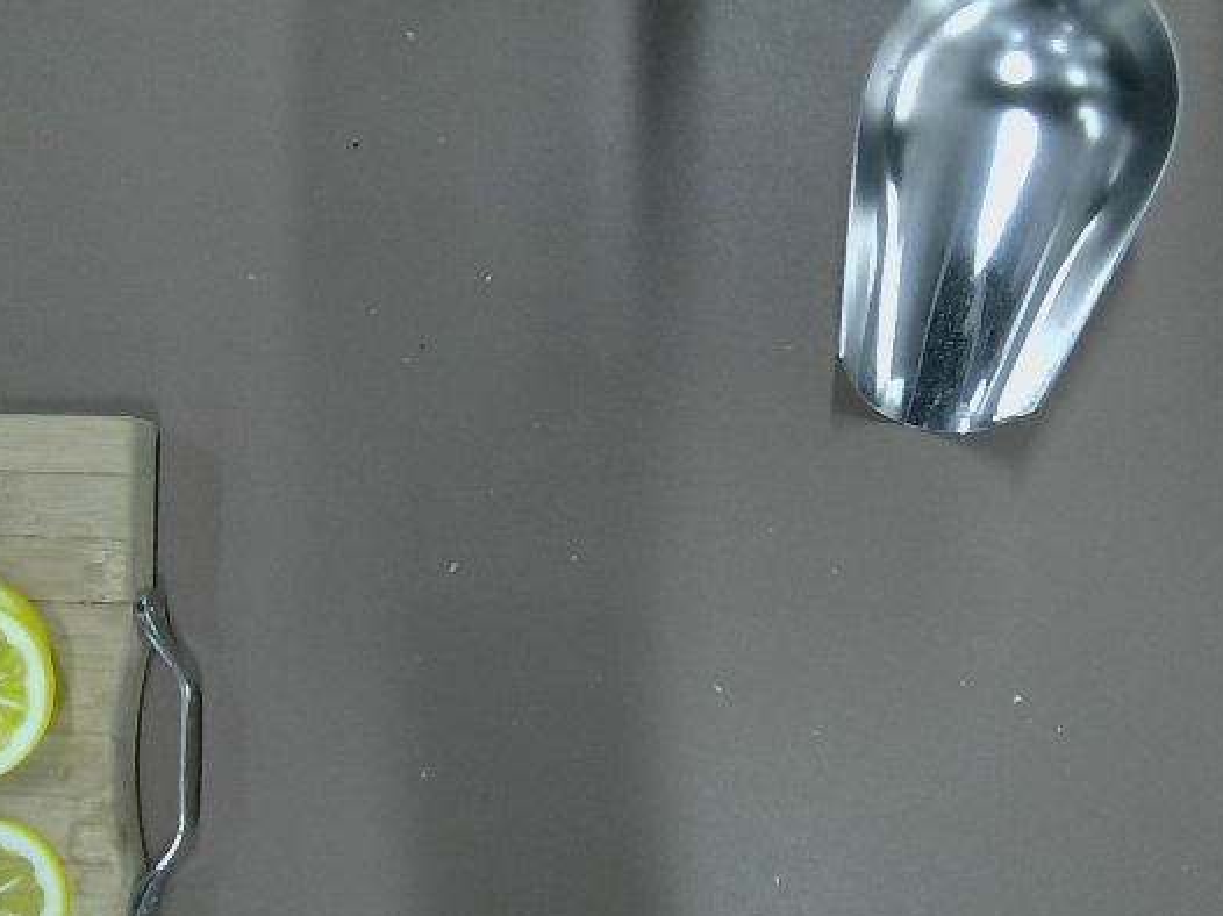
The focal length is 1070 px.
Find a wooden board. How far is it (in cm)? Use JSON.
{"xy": [54, 494], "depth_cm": 37.1}
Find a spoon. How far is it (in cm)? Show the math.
Pixel: (1019, 117)
Edge pixels: (853, 197), (1137, 225)
Size in pixels = √((1137 - 853)² + (225 - 197)²) = 285 px
Actual size ≈ 9.1 cm
Distance from the camera = focal length · actual size / size in pixels = 1070 · 9.1 / 285 = 34.2 cm
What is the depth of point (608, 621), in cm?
37.8
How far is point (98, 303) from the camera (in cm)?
38.7
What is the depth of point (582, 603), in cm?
37.9
